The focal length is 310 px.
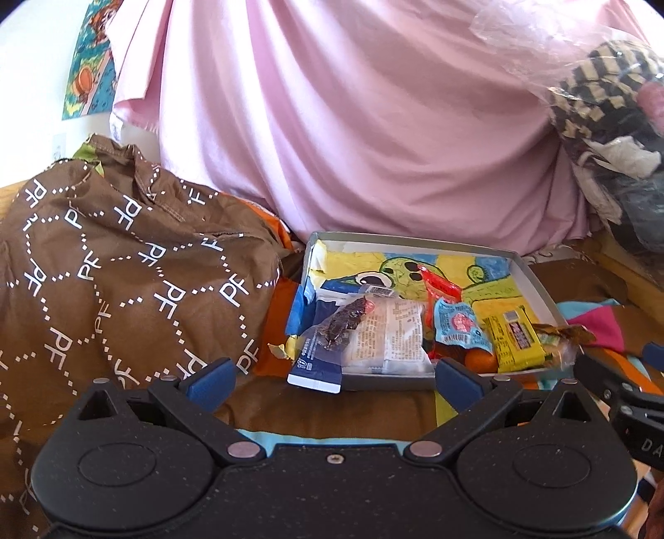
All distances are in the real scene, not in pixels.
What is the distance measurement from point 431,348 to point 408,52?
1.536 ft

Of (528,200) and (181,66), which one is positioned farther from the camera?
(528,200)

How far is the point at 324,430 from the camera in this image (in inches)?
10.10

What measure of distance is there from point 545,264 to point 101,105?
937 mm

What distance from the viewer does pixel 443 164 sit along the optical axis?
18.63 inches

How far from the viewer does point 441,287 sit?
38.9 cm

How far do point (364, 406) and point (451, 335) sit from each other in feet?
0.373

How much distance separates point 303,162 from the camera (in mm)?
470

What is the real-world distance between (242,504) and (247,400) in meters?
0.250

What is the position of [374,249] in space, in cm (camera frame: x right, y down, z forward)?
(6.0, -5.8, 47.7)

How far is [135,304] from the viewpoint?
236 millimetres

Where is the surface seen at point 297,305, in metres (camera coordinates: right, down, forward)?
(-0.040, 0.020, 0.325)

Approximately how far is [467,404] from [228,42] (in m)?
0.556

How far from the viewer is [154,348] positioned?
0.229 m

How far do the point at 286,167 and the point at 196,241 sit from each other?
228 millimetres

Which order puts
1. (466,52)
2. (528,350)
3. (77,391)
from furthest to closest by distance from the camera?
(466,52)
(528,350)
(77,391)

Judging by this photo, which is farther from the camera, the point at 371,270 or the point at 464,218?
the point at 464,218

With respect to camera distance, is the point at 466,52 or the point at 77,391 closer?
the point at 77,391

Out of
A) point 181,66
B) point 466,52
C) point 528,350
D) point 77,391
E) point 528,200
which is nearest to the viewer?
point 77,391

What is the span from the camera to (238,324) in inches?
11.70

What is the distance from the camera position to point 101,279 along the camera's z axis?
0.243 metres

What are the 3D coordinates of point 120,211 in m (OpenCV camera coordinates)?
(-0.209, -0.073, 0.244)

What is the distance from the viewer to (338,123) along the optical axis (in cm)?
45.6
